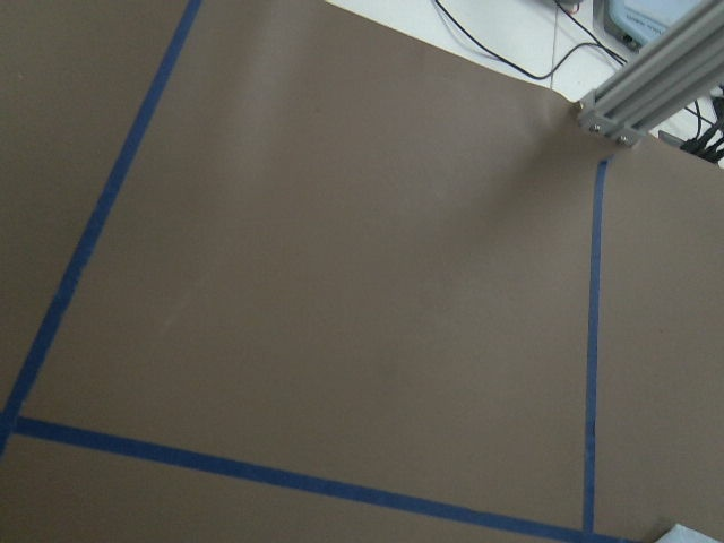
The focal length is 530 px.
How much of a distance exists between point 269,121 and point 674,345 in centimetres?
40.0

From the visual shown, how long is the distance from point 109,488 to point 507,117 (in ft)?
1.420

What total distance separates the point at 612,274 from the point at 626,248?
1.36 inches

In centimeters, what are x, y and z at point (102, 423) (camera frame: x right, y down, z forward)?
(-15.5, 8.9, 31.4)

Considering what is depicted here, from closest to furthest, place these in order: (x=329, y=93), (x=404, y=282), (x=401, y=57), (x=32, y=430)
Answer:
(x=32, y=430)
(x=404, y=282)
(x=329, y=93)
(x=401, y=57)

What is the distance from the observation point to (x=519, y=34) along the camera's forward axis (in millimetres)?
686

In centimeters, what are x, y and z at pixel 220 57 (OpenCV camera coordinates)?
(-11.2, -17.2, 41.5)

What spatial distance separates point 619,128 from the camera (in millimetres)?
505

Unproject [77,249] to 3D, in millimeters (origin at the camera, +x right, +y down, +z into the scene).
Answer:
(-184, -16, 339)

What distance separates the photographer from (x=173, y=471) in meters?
0.318

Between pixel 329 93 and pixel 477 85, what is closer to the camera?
pixel 329 93

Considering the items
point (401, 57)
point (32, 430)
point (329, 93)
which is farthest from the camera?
point (401, 57)

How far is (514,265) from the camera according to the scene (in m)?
0.441

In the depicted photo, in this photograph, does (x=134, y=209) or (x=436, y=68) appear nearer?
(x=134, y=209)

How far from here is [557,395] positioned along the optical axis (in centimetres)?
41.6

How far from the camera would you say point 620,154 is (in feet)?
1.710

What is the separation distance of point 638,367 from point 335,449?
0.275 m

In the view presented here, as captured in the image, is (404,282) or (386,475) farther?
(404,282)

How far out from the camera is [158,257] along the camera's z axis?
35.3 centimetres

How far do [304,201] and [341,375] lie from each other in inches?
5.22

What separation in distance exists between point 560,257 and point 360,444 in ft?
0.787

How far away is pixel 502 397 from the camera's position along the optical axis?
40.1cm

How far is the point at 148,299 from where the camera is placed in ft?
1.127
